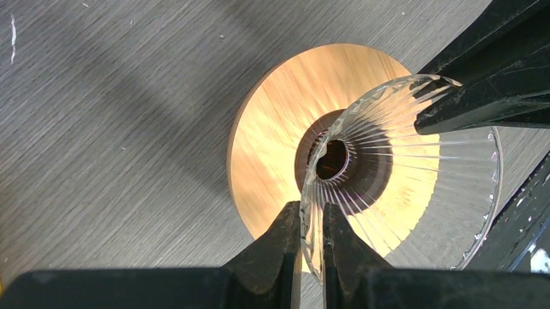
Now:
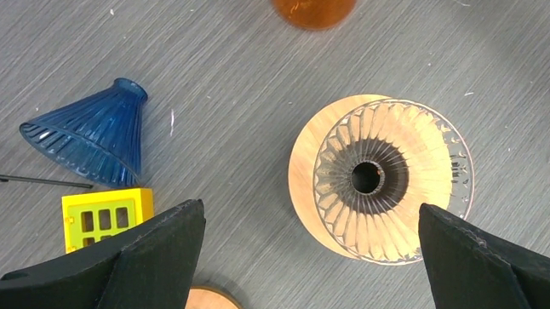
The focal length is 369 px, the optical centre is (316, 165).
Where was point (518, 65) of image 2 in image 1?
hidden
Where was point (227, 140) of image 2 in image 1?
[119, 81]
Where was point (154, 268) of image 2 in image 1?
on the gripper
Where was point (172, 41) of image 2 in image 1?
out of view
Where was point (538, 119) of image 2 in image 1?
hidden
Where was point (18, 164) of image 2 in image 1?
out of view
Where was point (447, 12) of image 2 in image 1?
out of view
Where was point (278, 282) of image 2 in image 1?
hidden
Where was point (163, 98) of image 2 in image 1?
out of view
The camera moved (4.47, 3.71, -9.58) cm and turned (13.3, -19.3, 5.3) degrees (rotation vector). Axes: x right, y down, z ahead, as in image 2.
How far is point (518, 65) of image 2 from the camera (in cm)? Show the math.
In image 1: hidden, so can't triangulate
Estimated depth ≈ 38.3 cm
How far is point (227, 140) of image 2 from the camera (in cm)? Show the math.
In image 1: (119, 81)
Lens distortion: small
With the camera's turn undone = (119, 81) rotated by (-13.3, 19.3, -5.3) degrees = (259, 184)
Shift in y = 184 - 140 = 44 px
Pixels from centre = 184 - 165 = 19 px
Depth = (focal length * move down - pixels from centre * move ahead) / shift = (369 * 3.71 - 19 * (-9.58)) / 44 = (1368.99 - (-182.02)) / 44 = 1551.01 / 44 = 35.3 cm
